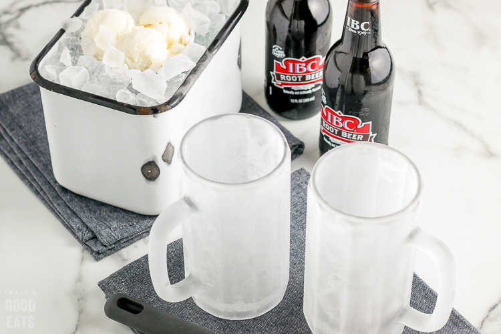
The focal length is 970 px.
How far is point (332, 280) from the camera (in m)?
0.735
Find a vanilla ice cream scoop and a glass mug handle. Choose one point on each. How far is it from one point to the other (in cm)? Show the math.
Vanilla ice cream scoop: pixel (143, 49), depth ≈ 87.6 cm
Glass mug handle: pixel (161, 253), depth ≈ 73.9 cm
Offset in the image plane ≈ 17.5 cm
Depth offset = 87.6 - 73.9 = 13.7 cm
Straight-line distance = √(offset in the image plane² + depth offset²) = √(17.5² + 13.7²) = 22.2 cm
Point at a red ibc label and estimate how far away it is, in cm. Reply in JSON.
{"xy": [298, 71], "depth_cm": 96.3}
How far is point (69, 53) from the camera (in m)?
0.878
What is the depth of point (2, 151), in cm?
97.8
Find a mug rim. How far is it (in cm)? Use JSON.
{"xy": [365, 218], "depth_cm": 68.8}
